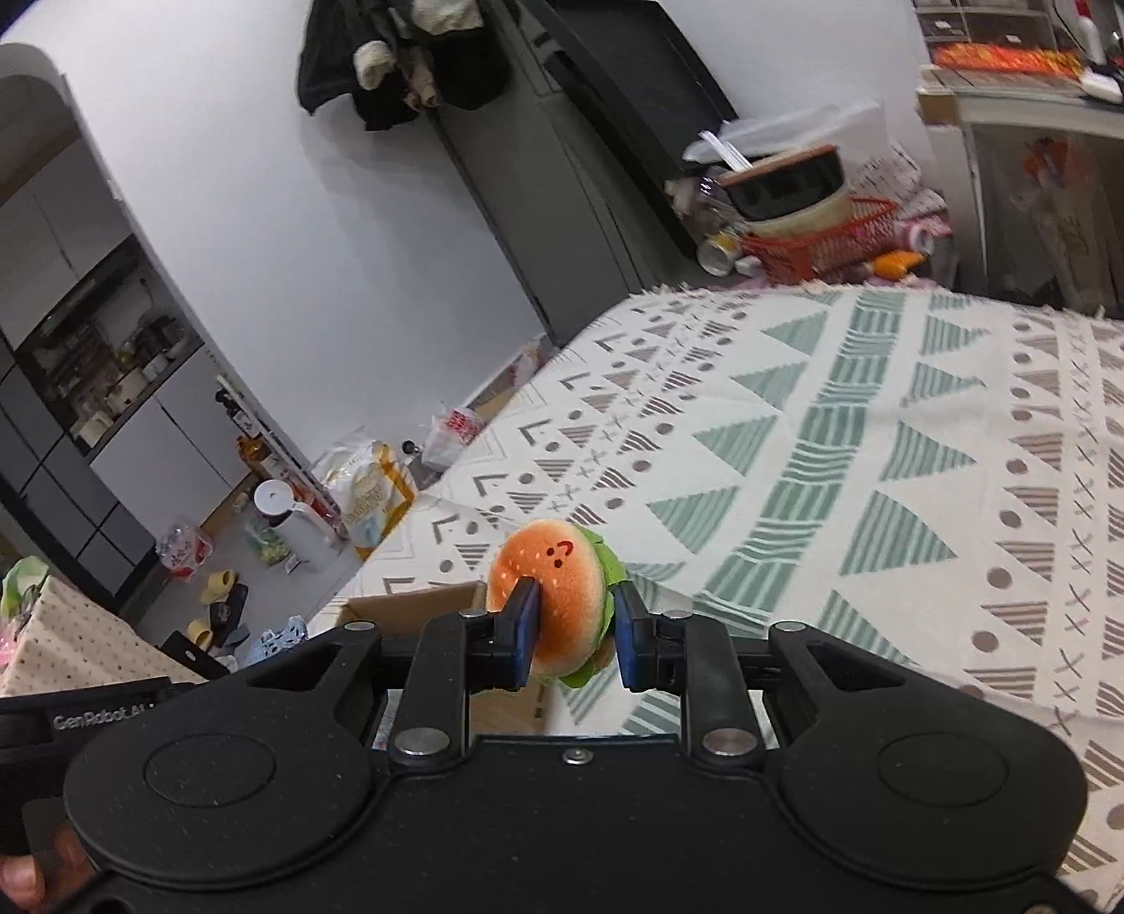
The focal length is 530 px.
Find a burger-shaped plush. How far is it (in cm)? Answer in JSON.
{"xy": [571, 563], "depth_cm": 14.0}
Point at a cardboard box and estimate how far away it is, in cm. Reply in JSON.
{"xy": [400, 614], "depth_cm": 36.0}
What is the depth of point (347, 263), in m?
1.26
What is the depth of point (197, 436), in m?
1.94
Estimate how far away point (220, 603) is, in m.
1.41
